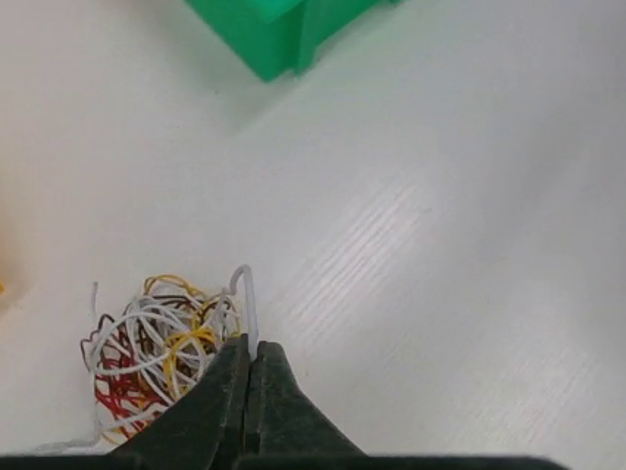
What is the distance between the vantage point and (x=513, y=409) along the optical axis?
330 millimetres

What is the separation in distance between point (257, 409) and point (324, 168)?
287 millimetres

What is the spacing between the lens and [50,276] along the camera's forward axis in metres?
0.328

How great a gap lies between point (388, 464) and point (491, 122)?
38.8 centimetres

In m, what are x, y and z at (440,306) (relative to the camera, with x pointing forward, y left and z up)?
(0.347, -0.076, -0.043)

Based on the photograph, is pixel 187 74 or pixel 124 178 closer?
pixel 124 178

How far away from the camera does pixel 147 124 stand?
1.208 feet

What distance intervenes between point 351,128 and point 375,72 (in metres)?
0.046

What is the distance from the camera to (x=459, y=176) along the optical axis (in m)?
0.378

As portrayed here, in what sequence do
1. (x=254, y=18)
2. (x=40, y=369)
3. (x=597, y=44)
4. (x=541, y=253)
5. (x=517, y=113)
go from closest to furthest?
(x=40, y=369)
(x=254, y=18)
(x=541, y=253)
(x=517, y=113)
(x=597, y=44)

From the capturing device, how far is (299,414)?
0.091m

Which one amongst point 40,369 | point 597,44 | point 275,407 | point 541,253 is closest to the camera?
point 275,407

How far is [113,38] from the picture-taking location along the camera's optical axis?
387mm

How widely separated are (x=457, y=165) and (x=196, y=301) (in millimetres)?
189

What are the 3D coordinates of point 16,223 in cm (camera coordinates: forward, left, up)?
(33.6, 17.8, 0.7)

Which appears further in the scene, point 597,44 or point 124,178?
point 597,44

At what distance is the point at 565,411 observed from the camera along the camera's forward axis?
333mm

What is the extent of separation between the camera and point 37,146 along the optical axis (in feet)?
1.164

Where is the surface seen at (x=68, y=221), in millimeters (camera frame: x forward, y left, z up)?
(340, 148, 8)

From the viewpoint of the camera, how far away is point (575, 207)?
379 millimetres

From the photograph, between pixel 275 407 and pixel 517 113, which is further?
pixel 517 113

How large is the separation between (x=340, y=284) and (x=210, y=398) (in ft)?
0.820

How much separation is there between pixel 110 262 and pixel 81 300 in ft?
0.092
